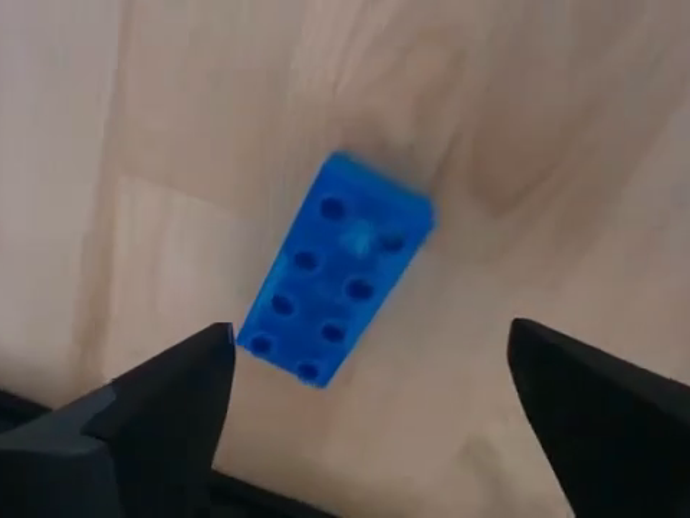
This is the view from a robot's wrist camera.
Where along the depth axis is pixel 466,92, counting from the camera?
Maybe 4.8in.
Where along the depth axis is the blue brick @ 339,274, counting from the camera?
Maybe 5.1in.
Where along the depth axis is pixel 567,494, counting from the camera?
Maybe 3.4in.
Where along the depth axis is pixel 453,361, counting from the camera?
Maybe 6.2in.
